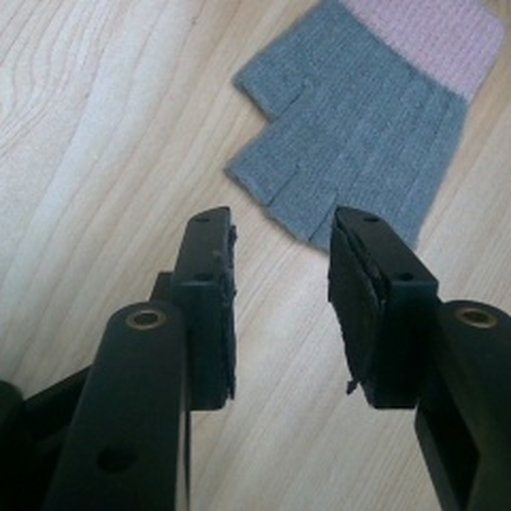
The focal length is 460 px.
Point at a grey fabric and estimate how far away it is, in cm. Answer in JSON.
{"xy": [356, 145], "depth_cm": 21.4}
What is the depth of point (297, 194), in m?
0.208
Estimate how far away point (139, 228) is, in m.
0.199
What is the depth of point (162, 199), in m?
0.203
